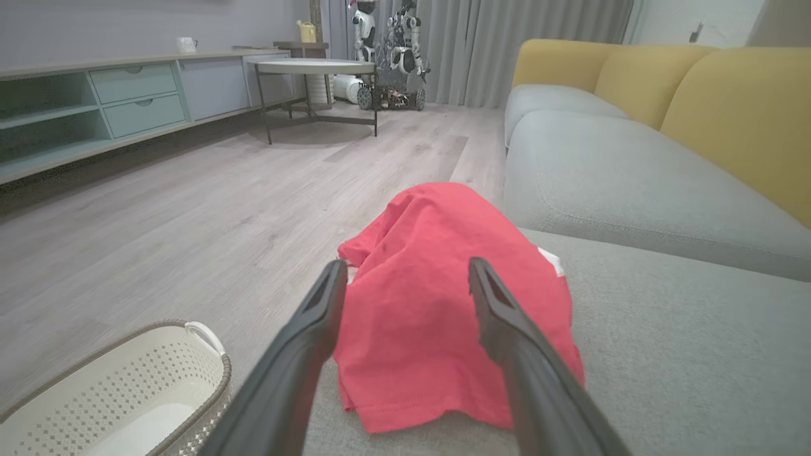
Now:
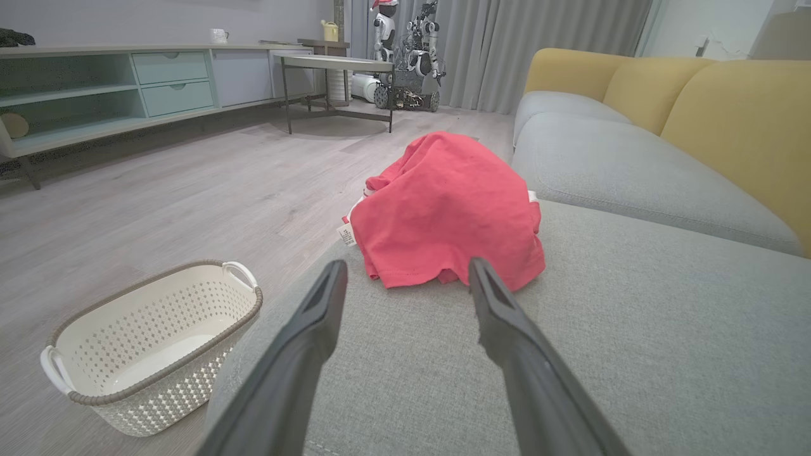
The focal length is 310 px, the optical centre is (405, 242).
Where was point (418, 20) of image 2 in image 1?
[399, 16]
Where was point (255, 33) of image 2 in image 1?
[227, 39]
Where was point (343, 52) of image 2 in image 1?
[322, 53]
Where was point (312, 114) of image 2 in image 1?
[292, 122]
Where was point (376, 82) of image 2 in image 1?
[359, 83]
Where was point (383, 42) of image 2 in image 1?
[363, 40]
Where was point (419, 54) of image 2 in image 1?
[402, 51]
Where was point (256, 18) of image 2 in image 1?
[227, 23]
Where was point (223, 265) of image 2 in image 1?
[185, 325]
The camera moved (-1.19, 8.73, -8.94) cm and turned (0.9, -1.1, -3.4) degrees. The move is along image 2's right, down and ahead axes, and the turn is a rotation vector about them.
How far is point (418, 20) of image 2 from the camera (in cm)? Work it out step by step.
Same point in image 1: (399, 16)
Lens distortion: small
Corrected for the turn = (399, 16) rotated by (-0.9, 1.1, 3.4) degrees = (418, 24)
Parallax in y = 24 - 20 = 4 px, too small to triangulate
Depth by eye ~ 304.0 cm
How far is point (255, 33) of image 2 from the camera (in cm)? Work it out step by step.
Same point in image 1: (227, 39)
Lens distortion: small
Corrected for the turn = (227, 39) rotated by (-0.9, 1.1, 3.4) degrees = (248, 38)
Parallax in x = 248 - 255 = -7 px, too small to triangulate
Depth by eye ~ 238.1 cm
